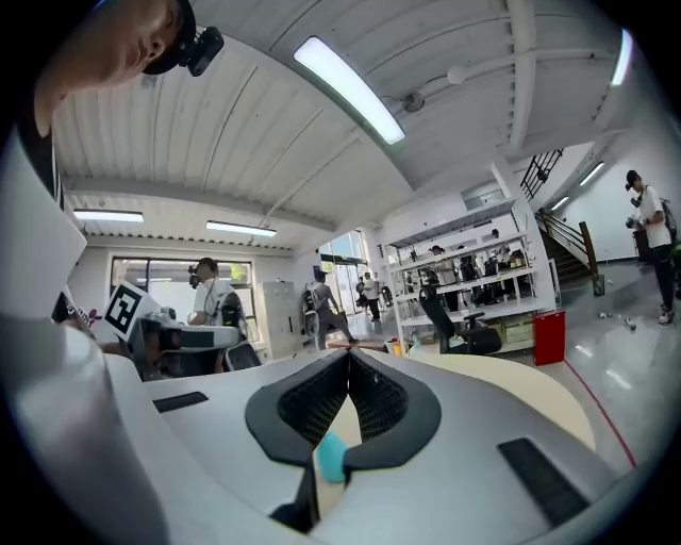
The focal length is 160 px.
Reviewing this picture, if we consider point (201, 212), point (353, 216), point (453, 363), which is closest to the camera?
point (453, 363)

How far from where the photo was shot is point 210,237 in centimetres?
295.9

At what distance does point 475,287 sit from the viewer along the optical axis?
2.16m

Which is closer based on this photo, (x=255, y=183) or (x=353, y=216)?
(x=255, y=183)

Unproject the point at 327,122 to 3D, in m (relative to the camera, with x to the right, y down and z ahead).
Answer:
(-0.207, -1.525, 1.302)

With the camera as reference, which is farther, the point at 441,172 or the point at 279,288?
the point at 279,288

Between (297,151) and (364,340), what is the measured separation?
3.46 metres

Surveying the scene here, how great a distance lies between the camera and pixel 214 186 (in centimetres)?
169.9

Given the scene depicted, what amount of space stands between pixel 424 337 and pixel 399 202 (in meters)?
2.32

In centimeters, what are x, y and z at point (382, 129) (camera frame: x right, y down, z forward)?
(31.6, -127.2, 115.0)

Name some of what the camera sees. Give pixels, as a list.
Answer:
- teal cup (332, 457)

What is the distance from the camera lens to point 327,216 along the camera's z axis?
327.4 centimetres

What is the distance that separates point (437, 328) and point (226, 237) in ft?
14.13

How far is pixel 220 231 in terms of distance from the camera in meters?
2.85

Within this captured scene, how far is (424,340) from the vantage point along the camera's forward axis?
2.21 m

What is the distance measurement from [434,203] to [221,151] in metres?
7.99

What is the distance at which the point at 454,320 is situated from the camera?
1.68 m

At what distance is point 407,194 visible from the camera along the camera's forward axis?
2587mm
